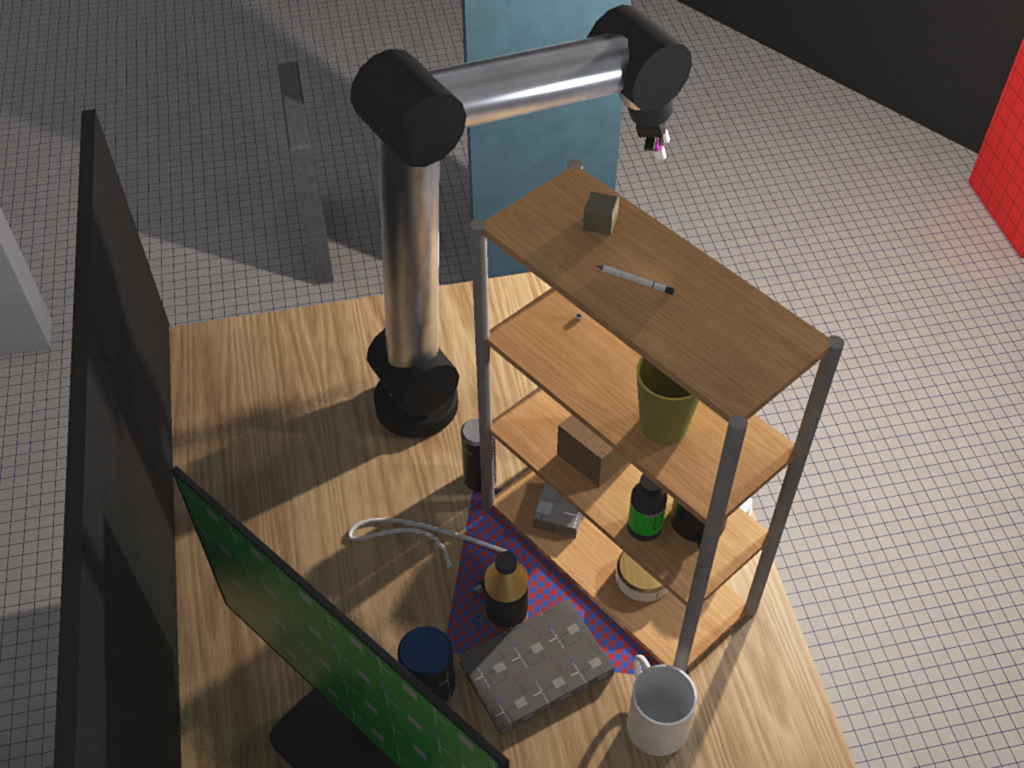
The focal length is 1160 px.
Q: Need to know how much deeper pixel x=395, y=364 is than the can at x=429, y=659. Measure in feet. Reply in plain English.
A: From the viewpoint, pixel x=395, y=364 is farther than the can at x=429, y=659 by approximately 0.9 feet.
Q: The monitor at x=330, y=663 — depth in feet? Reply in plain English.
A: Measured from the camera, the monitor at x=330, y=663 is 4.6 feet away.
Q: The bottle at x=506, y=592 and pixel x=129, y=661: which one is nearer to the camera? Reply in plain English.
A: Between the bottle at x=506, y=592 and pixel x=129, y=661, the one more in the foreground is pixel x=129, y=661.
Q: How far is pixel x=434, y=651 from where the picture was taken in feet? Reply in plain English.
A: As far as I can tell, pixel x=434, y=651 is 5.1 feet from the camera.
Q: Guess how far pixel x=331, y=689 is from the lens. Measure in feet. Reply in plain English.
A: Pixel x=331, y=689 has a depth from the camera of 4.9 feet.
